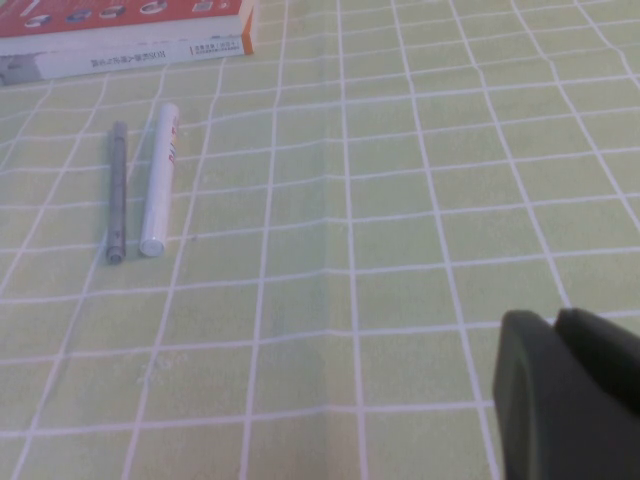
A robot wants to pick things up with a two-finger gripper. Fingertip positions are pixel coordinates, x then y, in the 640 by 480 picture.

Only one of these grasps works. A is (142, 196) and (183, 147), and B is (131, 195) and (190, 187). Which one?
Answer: B

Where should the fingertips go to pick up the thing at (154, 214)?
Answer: [[135, 179], [191, 170]]

